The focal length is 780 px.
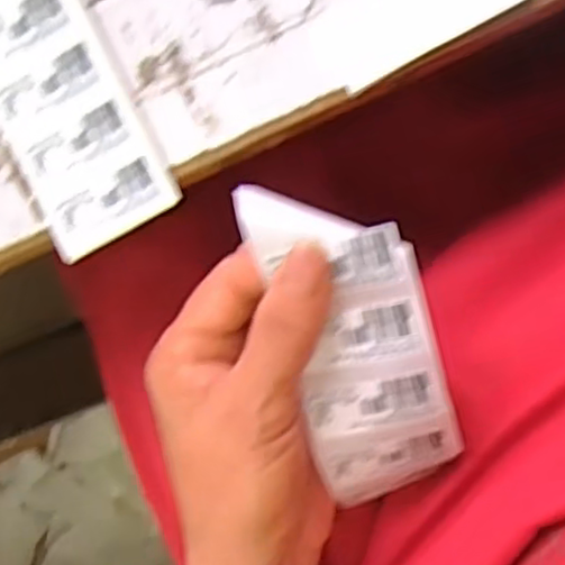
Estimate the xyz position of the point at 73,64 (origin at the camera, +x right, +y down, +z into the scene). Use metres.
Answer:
(-0.083, -0.087, 0.321)

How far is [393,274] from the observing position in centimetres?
25.5

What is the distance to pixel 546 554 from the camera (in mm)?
248

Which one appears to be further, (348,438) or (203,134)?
(203,134)

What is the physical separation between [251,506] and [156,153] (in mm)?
145

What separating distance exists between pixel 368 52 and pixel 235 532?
0.186m

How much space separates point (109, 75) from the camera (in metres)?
0.320

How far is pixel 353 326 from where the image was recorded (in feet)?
0.871

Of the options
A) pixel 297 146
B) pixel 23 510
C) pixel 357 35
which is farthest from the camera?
pixel 23 510

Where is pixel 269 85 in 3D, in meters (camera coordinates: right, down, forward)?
(-0.005, -0.078, 0.315)

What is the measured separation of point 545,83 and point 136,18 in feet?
0.658

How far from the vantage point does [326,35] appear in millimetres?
311

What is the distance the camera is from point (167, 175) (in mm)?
318

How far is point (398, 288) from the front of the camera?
0.844 ft

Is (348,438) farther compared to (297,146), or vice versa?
(297,146)

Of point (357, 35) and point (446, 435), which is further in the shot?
point (357, 35)

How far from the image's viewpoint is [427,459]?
28.2cm

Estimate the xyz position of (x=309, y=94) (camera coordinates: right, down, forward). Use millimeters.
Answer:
(11, -74, 313)

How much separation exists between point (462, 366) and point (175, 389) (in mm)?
118

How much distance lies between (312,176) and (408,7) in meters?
0.129

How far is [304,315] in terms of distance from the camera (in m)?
0.254

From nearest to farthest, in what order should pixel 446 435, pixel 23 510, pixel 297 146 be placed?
pixel 446 435 < pixel 297 146 < pixel 23 510

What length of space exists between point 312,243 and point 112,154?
10.7cm
